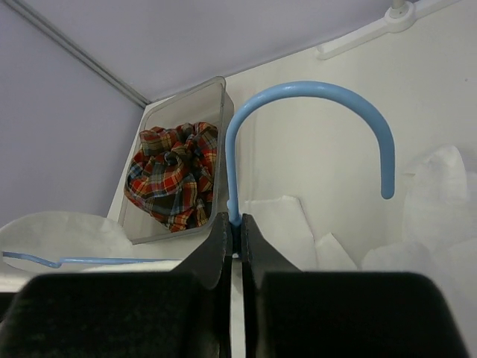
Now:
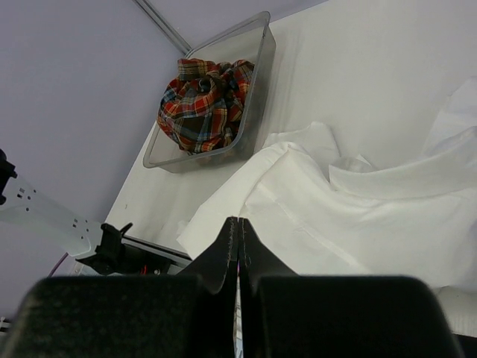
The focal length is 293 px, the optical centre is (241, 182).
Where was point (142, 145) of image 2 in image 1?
[109, 206]
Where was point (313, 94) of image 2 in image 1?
[277, 159]
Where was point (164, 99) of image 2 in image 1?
[130, 176]
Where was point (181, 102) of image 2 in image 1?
[149, 181]
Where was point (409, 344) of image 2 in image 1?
on the gripper
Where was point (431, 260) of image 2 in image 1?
out of view
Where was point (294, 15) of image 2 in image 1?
[247, 71]
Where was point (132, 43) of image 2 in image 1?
[85, 106]
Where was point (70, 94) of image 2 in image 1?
[25, 172]
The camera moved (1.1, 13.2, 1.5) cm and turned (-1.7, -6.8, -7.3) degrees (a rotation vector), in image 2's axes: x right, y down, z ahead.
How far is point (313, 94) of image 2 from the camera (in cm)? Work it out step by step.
Match in image 1: (277, 159)
Lens distortion: small
Without the rotation = (277, 159) rotated by (1.7, 6.8, 7.3) degrees = (316, 157)
Shift in y = 157 − 94 = 63 px
Pixels from centre = 157 − 182 = -25 px
Depth = (focal length × move down − pixels from centre × move ahead) / shift = (293 × 13.2 − (-25) × 1.5) / 63 = (3867.6 − (-37.5)) / 63 = 3905.1 / 63 = 62.0 cm
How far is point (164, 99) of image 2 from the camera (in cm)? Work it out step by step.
Match in image 1: (130, 176)
Lens distortion: small
Without the rotation = (130, 176) rotated by (1.7, 6.8, 7.3) degrees = (170, 156)
Shift in y = 156 − 99 = 57 px
Pixels from centre = 156 − 182 = -26 px
Depth = (focal length × move down − pixels from centre × move ahead) / shift = (293 × 13.2 − (-26) × 1.5) / 57 = (3867.6 − (-39)) / 57 = 3906.6 / 57 = 68.5 cm
